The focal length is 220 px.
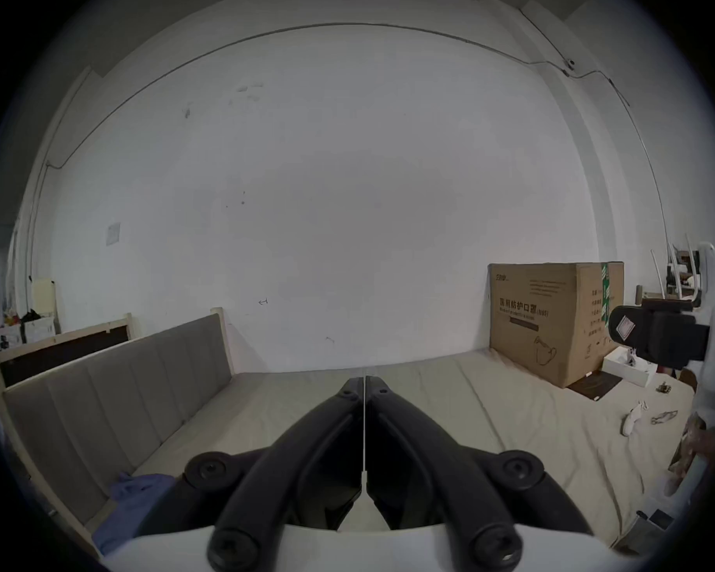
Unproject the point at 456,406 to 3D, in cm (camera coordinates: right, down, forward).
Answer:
(34.6, 42.6, 65.4)

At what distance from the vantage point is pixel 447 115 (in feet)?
3.460

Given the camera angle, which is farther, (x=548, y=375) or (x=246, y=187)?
(x=246, y=187)

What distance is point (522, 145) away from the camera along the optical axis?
107.0 centimetres

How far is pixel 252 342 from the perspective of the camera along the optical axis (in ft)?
3.582

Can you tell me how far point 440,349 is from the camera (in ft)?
3.752

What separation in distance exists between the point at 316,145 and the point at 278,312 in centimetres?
92.6

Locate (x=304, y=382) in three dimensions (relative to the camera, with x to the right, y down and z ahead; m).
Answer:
(-0.252, 0.459, 0.976)

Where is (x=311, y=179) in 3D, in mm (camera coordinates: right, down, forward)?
(-240, -560, 1061)

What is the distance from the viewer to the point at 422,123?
1.059 metres

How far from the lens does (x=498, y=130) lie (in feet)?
3.487

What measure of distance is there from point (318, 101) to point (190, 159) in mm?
879

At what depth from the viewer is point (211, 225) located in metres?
1.039

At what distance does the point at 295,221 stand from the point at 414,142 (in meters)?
0.802

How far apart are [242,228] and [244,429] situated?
3.110ft

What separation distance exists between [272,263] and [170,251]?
0.710 meters

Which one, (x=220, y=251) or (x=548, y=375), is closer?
(x=548, y=375)

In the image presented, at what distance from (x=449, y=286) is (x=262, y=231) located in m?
1.029

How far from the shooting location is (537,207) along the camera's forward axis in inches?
43.76

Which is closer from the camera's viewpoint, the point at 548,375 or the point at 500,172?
the point at 548,375

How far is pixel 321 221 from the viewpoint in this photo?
42.44 inches
